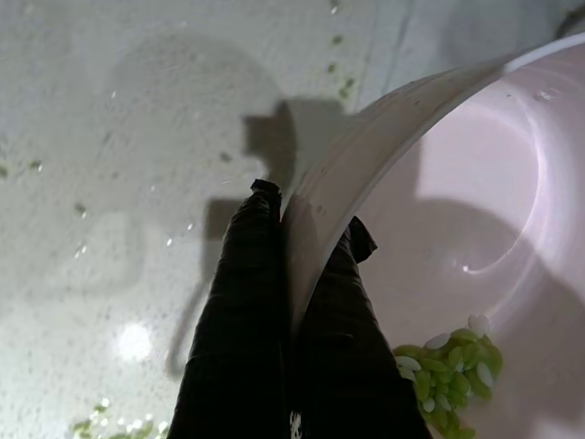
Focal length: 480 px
- Is it the spot at pixel (387,56) or the spot at pixel (11,431) that's farther from the camera? Format: JSON
- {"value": "spot at pixel (387,56)"}
- How far is the spot at pixel (12,158) located from the spot at pixel (387,56) (cm)? Format: JSON
- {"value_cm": 28.2}
- How far off is the spot at pixel (12,158) from whoever took this picture (cm)? Format: JSON
- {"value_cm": 31.4}
- camera to the spot at pixel (70,124) distance pls
Answer in cm. Format: JSON
- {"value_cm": 32.6}
- What distance separates the spot at pixel (100,189) from the camera (cm)? Format: JSON
- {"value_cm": 32.7}
- What's the camera's distance to the spot at pixel (173,142) (cm)? Format: JSON
- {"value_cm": 34.2}
- Estimate how far from the lens the spot at pixel (190,61) is. Answer in cm. Format: JSON
- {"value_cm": 35.1}
